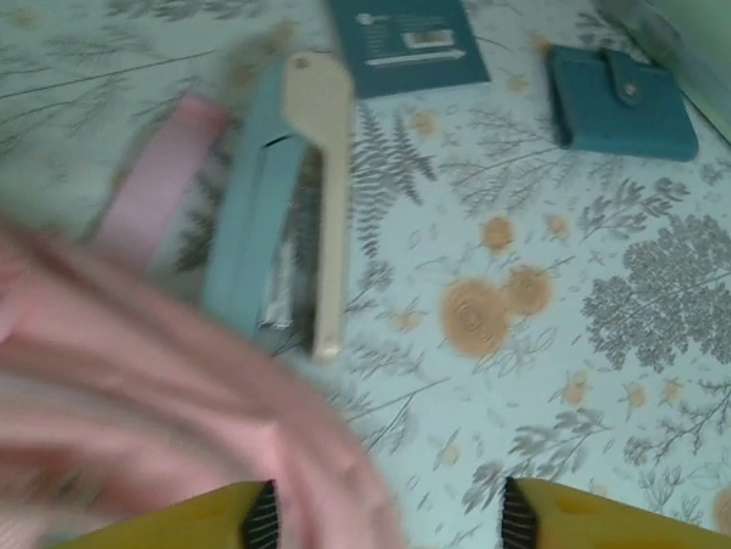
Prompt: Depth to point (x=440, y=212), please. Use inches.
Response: 13.1 in

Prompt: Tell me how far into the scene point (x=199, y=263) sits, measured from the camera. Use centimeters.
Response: 28.2 cm

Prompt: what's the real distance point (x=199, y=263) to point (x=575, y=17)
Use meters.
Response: 0.320 m

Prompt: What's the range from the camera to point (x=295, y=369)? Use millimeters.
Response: 284 mm

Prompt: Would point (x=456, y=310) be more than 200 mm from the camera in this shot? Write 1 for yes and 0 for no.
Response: 1

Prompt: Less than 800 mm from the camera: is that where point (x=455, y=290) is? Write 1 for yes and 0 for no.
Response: 1

